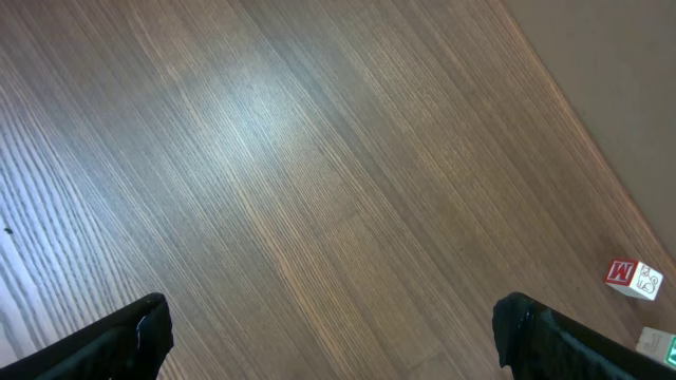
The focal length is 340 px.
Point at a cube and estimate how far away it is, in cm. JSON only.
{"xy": [632, 278], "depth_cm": 34.8}
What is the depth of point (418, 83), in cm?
38.1
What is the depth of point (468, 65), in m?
0.391
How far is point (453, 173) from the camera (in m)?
0.372
